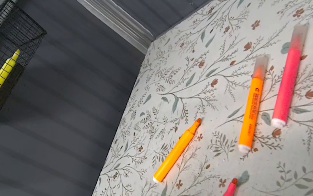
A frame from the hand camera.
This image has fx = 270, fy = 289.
How much distance lies between the capped pink pen at (286, 79) and the uncapped orange pen at (176, 152), point to point? A rough figure will do. Answer: ~192 millimetres
Identify the one closer to the camera: the uncapped orange pen at (176, 152) or the capped pink pen at (286, 79). Answer: the capped pink pen
How much distance separates the camera from the point at (304, 88)? A rough figure will do. Answer: ~314 millimetres
How far does the capped orange pen at (249, 108) lie from the point of view of this shot? A rough figure will do. Answer: ~347 millimetres
If I'm looking through this camera, how far away is the point at (54, 10)? A rough figure will do. Answer: ~732 millimetres
Is the point at (207, 119) at a shallower depth than the point at (277, 189)? Answer: no
Going by depth from the camera, is the point at (42, 97) the nearer one relative to the point at (225, 122)? Answer: no
Measure how far the capped orange pen at (249, 108) and the point at (42, 97) are from each other. A rough figure will do. Answer: ~518 millimetres
